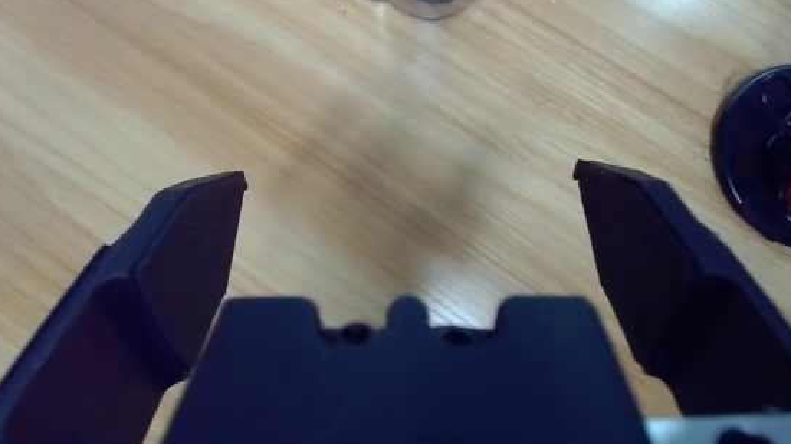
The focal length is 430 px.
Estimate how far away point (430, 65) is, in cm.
25.9
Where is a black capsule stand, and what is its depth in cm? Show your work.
Pixel: (781, 155)
Endpoints: (783, 66), (783, 243)
Size in pixels = 243 − 66 = 177 px
Real size ≈ 10.5 cm
Distance from the camera = focal length × real size / size in pixels = 430 × 10.5 / 177 = 25.5 cm
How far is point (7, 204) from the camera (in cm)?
24.4
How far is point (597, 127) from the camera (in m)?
0.26
